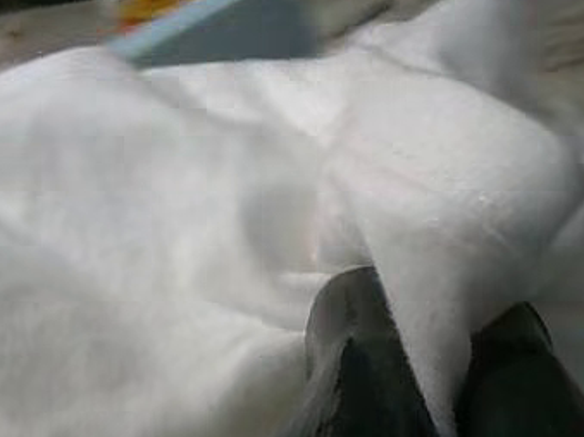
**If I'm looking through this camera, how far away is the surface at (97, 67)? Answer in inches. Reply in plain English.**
The camera is 5.5 inches from the surface at (97, 67).

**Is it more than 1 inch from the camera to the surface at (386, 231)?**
Yes

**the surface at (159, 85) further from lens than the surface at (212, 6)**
No

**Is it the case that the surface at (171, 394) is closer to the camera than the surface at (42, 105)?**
Yes

